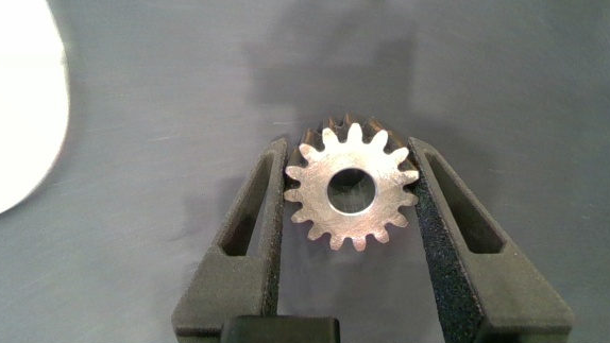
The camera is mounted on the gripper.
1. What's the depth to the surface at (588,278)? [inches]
Roughly 5.6in.
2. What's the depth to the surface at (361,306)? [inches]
Roughly 6.1in.
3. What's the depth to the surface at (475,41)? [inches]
Roughly 4.6in.
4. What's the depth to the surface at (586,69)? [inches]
Roughly 4.6in.
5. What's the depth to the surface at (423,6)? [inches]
Roughly 4.5in.
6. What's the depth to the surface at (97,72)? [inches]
Roughly 5.2in.
